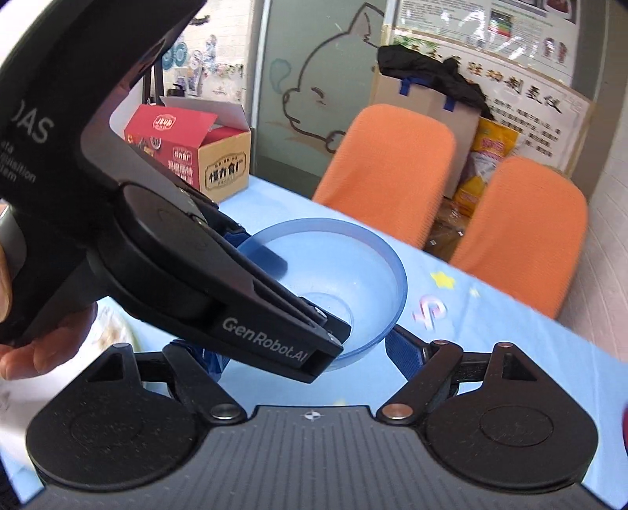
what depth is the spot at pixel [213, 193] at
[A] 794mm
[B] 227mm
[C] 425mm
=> [C] 425mm
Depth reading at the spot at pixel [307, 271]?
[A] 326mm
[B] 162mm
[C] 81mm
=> [B] 162mm
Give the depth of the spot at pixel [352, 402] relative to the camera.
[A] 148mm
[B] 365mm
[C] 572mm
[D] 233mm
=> [D] 233mm
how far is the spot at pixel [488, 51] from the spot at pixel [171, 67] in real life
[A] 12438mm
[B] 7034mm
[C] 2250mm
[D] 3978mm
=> [C] 2250mm
